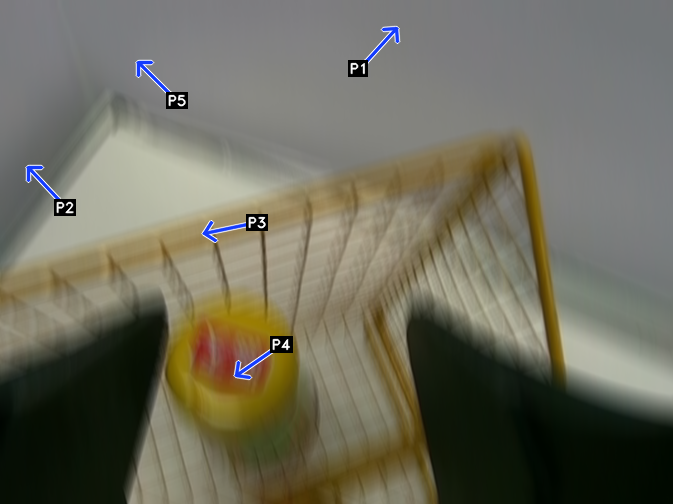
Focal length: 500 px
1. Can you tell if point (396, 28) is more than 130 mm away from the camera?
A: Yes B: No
A
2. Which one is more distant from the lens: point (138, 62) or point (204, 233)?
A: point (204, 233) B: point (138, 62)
B
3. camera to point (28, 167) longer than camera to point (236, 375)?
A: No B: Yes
B
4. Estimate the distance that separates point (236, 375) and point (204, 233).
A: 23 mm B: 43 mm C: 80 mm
B
